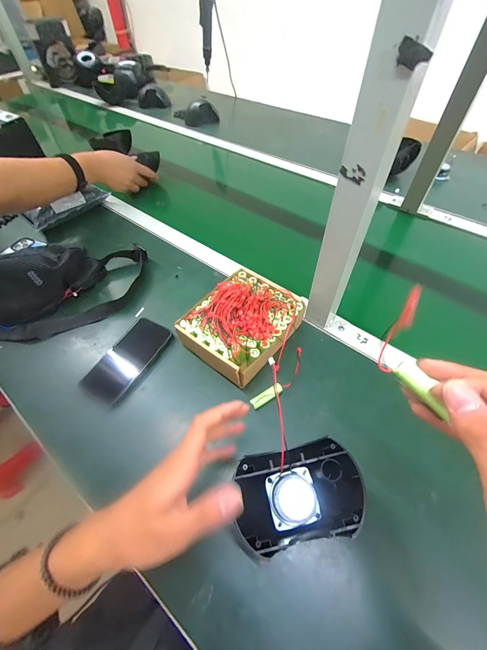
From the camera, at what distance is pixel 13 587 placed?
25.3cm

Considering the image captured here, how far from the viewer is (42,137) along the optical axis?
1.718 meters

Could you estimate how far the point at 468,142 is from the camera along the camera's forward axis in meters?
1.584

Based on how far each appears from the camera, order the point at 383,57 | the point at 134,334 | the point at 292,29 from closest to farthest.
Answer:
the point at 383,57 < the point at 134,334 < the point at 292,29

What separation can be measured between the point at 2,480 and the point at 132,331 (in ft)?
3.018

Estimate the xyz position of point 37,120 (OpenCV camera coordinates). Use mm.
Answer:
(-1142, -1135, 1582)

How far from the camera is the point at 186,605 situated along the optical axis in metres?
0.287

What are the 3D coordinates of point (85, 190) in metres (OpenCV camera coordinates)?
(-0.366, -0.311, 0.661)

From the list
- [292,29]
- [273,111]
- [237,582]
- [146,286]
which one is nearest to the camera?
[237,582]

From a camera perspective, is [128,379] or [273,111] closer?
[128,379]

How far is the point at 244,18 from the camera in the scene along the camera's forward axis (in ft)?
3.342

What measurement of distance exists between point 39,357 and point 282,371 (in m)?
0.404

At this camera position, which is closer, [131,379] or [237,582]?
[237,582]

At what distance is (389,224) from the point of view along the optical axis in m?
0.733

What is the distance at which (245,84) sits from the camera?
1200 mm

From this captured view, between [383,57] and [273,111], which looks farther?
[273,111]

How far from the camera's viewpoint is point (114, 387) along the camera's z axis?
1.392 ft

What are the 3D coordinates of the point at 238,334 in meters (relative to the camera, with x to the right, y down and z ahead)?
(-0.007, 0.014, 0.407)

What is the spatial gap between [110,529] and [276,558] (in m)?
0.183

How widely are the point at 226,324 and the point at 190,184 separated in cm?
87.6

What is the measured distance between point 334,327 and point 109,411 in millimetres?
378

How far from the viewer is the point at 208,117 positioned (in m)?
1.054

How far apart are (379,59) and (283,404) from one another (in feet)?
1.215
